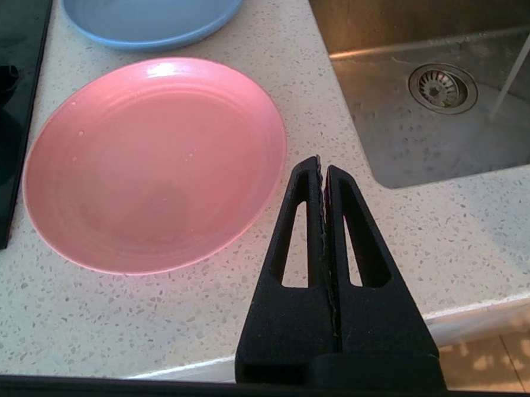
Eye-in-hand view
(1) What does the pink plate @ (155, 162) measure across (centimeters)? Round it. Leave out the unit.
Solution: 20
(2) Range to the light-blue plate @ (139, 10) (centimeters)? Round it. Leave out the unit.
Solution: 42
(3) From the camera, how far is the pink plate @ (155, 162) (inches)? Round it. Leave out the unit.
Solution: 12
